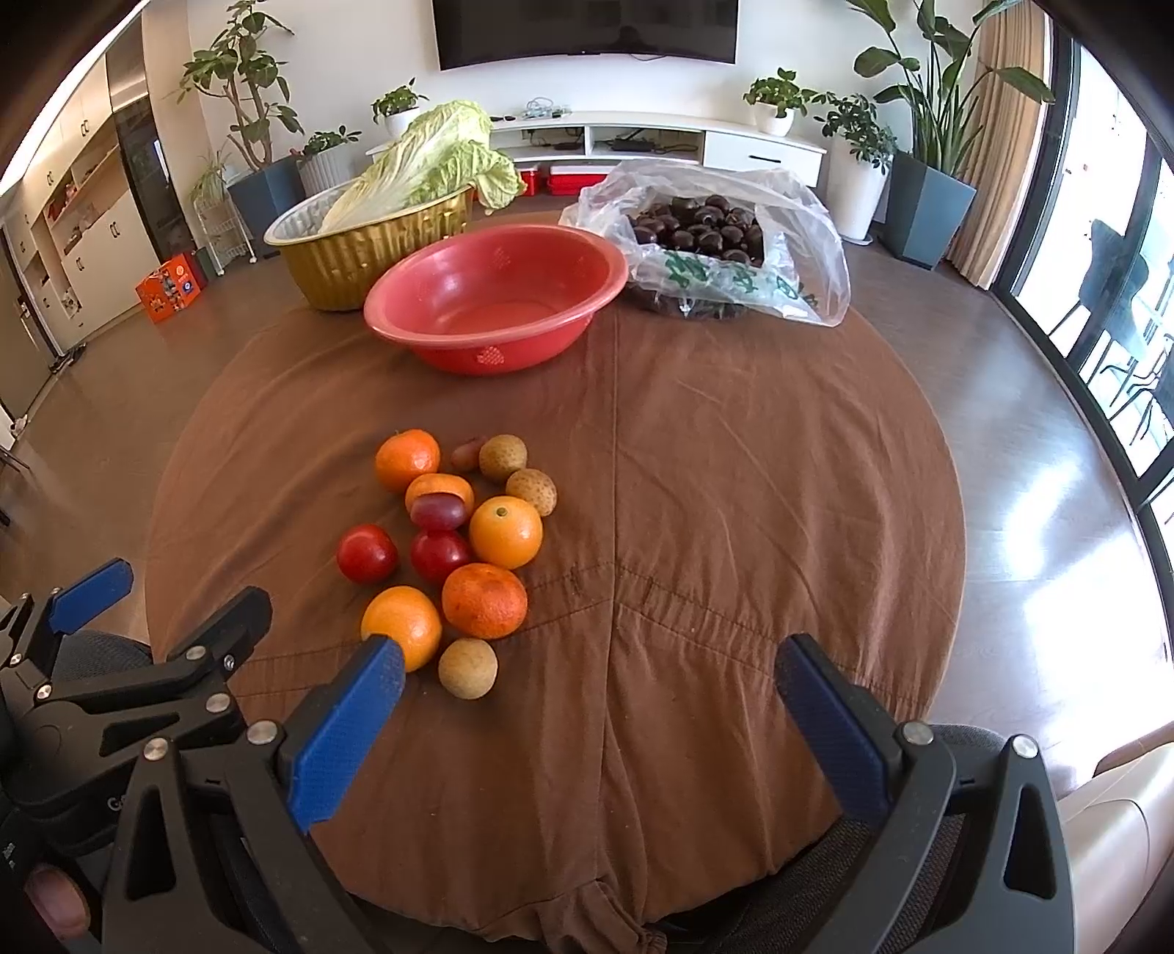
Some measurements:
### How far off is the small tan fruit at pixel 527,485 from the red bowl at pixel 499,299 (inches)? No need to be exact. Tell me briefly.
My estimate is 9 inches.

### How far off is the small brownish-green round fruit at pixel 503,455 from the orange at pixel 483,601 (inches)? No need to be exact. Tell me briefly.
My estimate is 3 inches.

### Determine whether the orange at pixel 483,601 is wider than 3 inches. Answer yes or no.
No

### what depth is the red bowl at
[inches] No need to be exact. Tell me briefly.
It's about 14 inches away.

